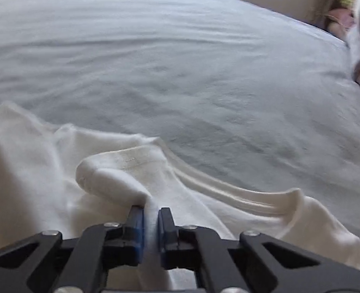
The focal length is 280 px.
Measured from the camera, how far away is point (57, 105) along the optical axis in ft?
0.938

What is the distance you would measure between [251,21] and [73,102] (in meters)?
0.714

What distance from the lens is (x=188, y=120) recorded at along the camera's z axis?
0.315 metres

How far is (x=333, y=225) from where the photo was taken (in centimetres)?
21.3

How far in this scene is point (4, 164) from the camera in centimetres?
14.6

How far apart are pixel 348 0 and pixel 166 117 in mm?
1842

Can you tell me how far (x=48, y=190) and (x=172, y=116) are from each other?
0.190 metres

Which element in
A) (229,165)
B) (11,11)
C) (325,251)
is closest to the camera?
(325,251)

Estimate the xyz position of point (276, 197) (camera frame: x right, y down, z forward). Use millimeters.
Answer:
(85, 44, 235)

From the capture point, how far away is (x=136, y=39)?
1.562 ft

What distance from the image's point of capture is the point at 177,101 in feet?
1.118

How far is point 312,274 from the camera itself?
0.203ft

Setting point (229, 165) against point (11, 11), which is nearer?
point (229, 165)

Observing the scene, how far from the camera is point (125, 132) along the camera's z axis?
0.276 metres

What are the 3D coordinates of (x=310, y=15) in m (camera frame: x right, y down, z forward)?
(0.987, -0.950, 1.775)

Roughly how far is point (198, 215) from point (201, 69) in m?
0.307

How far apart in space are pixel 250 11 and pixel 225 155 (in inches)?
34.88

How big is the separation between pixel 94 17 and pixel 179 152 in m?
0.427

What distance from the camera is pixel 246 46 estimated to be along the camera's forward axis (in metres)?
0.585

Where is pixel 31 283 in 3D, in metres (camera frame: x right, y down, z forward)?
(-0.036, 0.035, 0.058)

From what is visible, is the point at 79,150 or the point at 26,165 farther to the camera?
the point at 79,150

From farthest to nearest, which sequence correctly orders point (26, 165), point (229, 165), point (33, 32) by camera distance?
point (33, 32) > point (229, 165) > point (26, 165)

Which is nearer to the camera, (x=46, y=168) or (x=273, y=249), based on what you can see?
(x=273, y=249)
